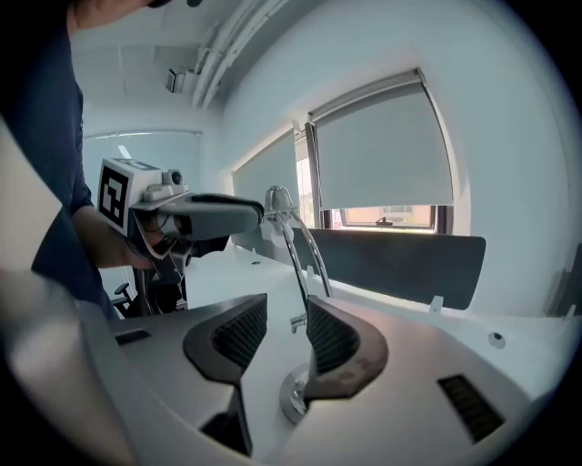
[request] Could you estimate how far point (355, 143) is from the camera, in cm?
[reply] Around 65.4 centimetres
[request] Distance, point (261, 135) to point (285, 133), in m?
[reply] Around 0.206 metres
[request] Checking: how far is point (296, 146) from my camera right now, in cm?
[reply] Around 92.7 centimetres
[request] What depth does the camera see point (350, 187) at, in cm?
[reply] Around 73.1 centimetres
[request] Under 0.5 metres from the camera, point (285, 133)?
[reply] No
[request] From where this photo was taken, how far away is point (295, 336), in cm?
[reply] Around 34.0 centimetres
